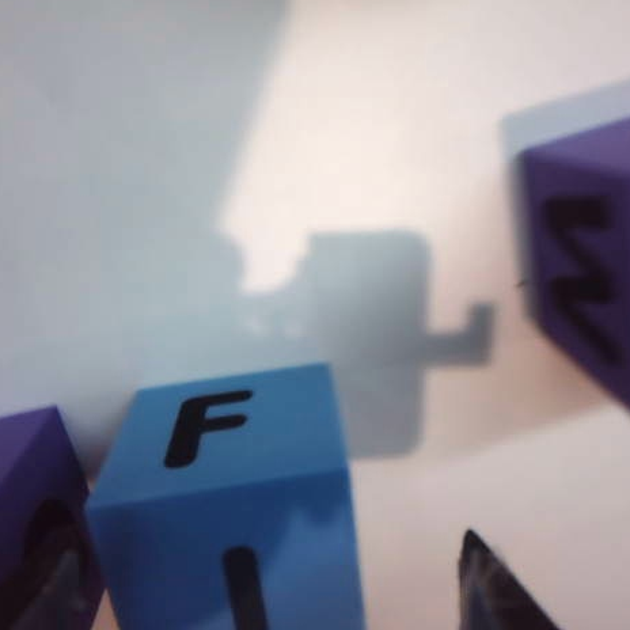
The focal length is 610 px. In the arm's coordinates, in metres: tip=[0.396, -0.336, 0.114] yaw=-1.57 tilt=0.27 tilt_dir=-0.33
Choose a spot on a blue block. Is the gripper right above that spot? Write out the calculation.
Blue block: pixel (223, 511)
Where the gripper would land: (270, 469)
Error right in the picture: about -0.009 m
Error up in the picture: about -0.007 m
Picture right, in the arm's axes = (cos(yaw), sin(yaw)) = (cos(-1.57), sin(-1.57)) = (0.001, -1.000)
Picture up, in the arm's axes = (-sin(yaw), cos(yaw)) = (1.000, 0.001)
Move = error right * picture right + error up * picture up = -0.009 * (0.001, -1.000) + (-0.007) * (1.000, 0.001) = (-0.007, 0.009) m
Target = tip + move = (0.396, -0.336) + (-0.007, 0.009) = (0.389, -0.327) m
Distance to move = sqrt((-0.007)^2 + 0.009^2) = 0.011 m
Lined up (within 0.02 m)? 0.011 < 0.02, so yes
